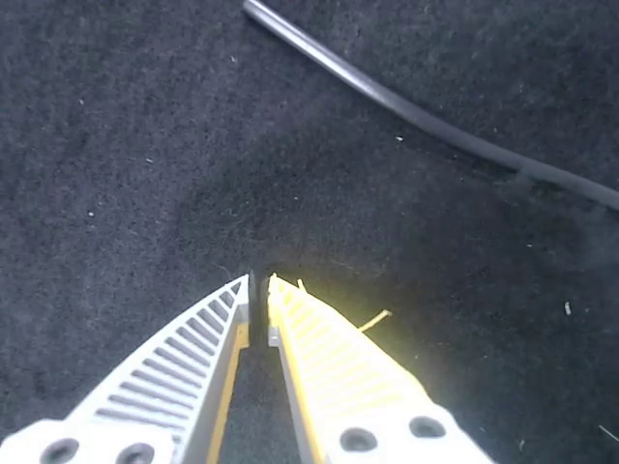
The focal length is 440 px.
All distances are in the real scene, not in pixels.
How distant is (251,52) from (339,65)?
2.4 cm

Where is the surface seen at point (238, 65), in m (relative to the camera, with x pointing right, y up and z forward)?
(-0.016, 0.043, 0.118)

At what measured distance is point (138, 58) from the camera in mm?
119

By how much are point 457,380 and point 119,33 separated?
0.436 ft

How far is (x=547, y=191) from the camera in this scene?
119mm

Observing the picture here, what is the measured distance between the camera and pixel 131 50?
118 millimetres

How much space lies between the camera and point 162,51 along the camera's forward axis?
118mm

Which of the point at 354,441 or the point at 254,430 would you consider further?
the point at 254,430

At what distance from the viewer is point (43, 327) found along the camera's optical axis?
127 mm

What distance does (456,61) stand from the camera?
0.383 feet

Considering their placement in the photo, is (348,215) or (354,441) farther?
(348,215)

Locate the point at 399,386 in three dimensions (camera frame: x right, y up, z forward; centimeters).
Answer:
(1.9, -3.0, 8.1)

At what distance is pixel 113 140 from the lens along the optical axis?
0.121 metres

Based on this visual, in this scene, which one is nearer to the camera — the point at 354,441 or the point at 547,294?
the point at 354,441

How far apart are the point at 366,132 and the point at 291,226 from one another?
33 millimetres

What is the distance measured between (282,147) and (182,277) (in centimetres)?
4.6

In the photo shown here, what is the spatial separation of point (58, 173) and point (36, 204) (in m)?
0.011

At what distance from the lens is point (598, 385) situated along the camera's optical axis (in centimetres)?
12.2

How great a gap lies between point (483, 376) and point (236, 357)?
70 mm

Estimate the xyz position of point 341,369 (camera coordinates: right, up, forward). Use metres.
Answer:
(0.009, -0.029, 0.087)

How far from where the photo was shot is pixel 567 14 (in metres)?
0.115
